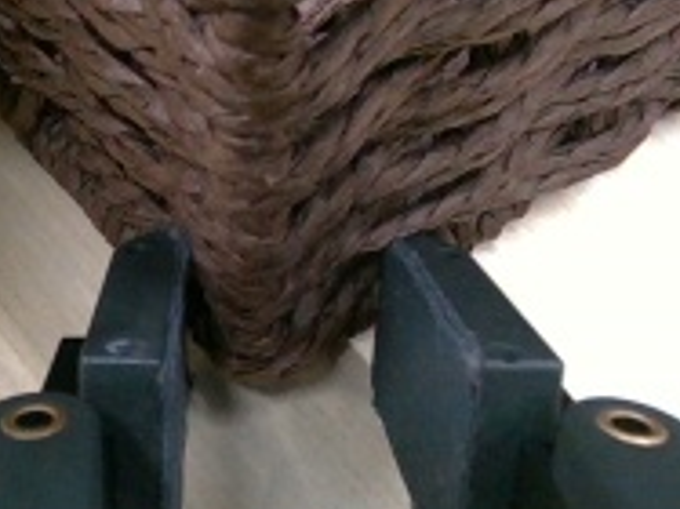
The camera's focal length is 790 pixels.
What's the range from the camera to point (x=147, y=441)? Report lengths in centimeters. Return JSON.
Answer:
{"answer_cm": 6.9}
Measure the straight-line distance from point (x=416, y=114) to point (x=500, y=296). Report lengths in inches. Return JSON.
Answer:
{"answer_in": 0.8}
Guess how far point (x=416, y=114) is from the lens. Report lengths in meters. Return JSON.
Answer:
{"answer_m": 0.077}
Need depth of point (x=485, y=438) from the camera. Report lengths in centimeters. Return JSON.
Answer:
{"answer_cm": 7.4}
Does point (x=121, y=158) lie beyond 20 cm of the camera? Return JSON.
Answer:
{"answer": false}
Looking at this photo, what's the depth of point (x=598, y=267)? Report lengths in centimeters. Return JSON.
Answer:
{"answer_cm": 11.5}
